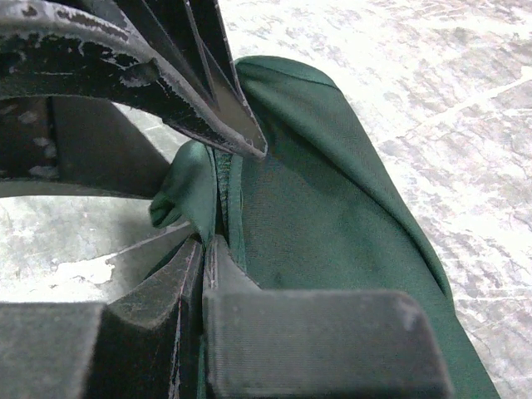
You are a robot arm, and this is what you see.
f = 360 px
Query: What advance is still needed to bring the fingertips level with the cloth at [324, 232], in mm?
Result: 19 millimeters
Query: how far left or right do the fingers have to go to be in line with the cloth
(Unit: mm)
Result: 56 millimeters right
